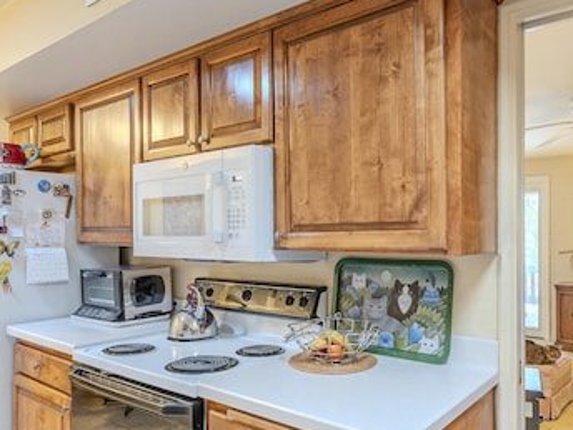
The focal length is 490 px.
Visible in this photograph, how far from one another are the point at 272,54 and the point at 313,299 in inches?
37.3

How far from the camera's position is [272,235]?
1792mm

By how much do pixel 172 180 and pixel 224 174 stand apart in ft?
1.06

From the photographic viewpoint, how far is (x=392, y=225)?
1445mm

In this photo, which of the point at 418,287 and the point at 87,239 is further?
the point at 87,239

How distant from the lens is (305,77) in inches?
66.1

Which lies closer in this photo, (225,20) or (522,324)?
(522,324)

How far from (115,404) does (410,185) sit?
4.16ft

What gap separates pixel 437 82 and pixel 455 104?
8 cm

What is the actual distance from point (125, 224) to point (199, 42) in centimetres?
90

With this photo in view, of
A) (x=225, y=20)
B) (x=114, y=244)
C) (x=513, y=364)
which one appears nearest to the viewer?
(x=513, y=364)

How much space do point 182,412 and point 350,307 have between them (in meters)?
0.72

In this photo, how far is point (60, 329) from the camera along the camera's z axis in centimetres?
237

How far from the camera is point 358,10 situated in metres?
1.53

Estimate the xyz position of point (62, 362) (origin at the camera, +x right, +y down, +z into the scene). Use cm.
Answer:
(-91, 61, 209)

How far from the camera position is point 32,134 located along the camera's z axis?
10.2 feet

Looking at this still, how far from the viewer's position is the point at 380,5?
149 centimetres

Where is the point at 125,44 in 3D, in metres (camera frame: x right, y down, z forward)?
(-0.63, -0.68, 2.07)

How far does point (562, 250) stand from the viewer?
533 cm

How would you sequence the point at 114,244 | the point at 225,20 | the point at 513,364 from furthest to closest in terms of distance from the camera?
the point at 114,244
the point at 225,20
the point at 513,364

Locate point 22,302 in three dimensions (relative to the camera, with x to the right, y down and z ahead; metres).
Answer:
(-1.27, 0.43, 2.50)

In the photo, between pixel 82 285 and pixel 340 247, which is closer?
pixel 340 247

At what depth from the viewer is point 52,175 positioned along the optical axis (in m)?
2.63
